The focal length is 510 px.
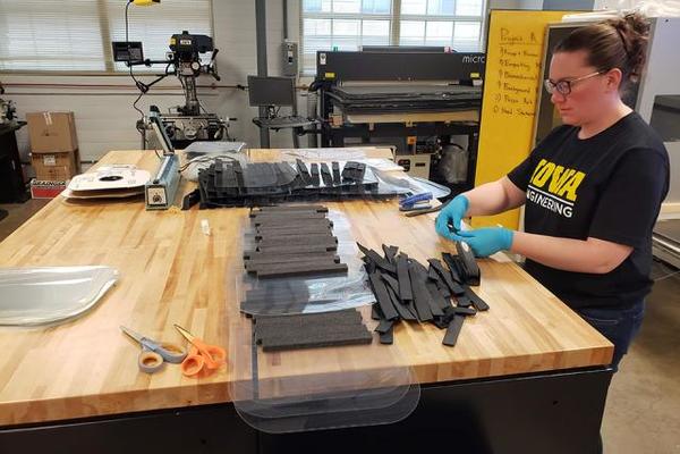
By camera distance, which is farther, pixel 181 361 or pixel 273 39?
pixel 273 39

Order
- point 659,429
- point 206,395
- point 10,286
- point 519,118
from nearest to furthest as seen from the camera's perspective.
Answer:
point 206,395
point 10,286
point 659,429
point 519,118

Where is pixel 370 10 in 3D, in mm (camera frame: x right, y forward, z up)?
(307, 5227, 2207)

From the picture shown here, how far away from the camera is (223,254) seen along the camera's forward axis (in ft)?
4.32

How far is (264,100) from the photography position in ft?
14.2

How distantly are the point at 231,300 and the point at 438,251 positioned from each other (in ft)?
1.82

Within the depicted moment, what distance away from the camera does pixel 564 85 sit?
123cm

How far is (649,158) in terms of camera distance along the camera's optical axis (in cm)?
114

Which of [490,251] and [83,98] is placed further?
[83,98]

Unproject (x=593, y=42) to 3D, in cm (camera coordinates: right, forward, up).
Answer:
(58, 117, 42)

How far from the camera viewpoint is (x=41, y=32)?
470cm

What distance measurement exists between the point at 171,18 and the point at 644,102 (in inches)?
162

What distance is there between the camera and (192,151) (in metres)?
2.27

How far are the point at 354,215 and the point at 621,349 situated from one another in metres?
0.82

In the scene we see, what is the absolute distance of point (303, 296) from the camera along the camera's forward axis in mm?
1059

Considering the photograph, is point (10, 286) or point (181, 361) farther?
point (10, 286)

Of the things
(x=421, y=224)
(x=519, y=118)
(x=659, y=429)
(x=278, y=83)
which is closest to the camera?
(x=421, y=224)

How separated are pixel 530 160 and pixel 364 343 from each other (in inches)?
35.3

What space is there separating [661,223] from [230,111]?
3946mm

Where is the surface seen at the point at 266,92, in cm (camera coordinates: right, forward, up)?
(-62, 432, 113)

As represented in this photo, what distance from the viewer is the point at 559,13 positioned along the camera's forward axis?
290 centimetres

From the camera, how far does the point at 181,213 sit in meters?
1.63

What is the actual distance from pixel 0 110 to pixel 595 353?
4.76 meters
